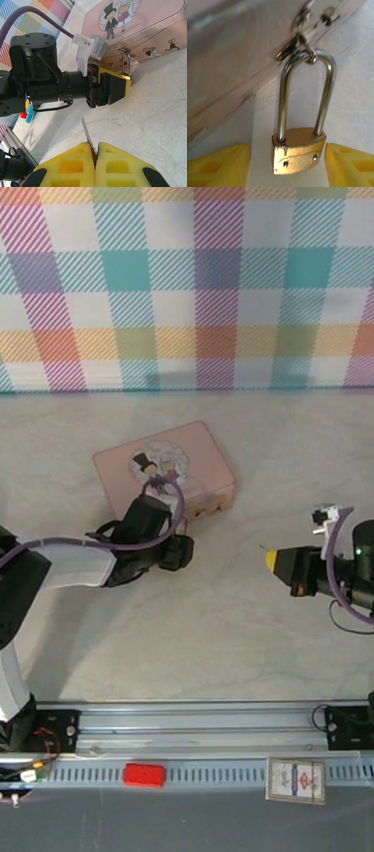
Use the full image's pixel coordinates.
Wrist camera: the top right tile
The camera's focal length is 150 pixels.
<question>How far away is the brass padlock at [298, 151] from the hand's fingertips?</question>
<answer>0.016 m.</answer>
